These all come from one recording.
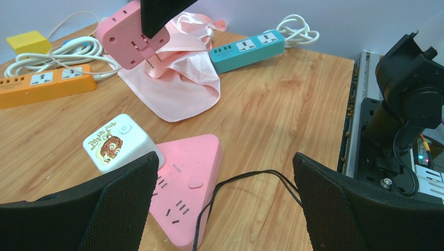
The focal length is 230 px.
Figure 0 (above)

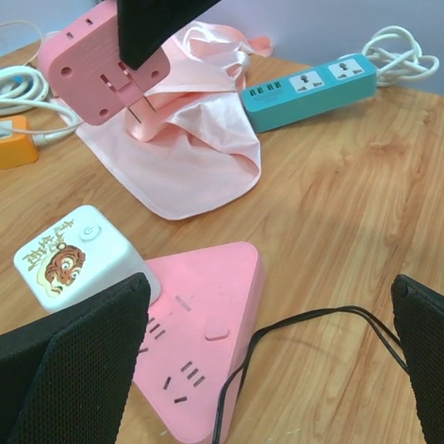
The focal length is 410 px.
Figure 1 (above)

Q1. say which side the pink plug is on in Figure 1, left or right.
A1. left

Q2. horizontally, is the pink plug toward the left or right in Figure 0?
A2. left

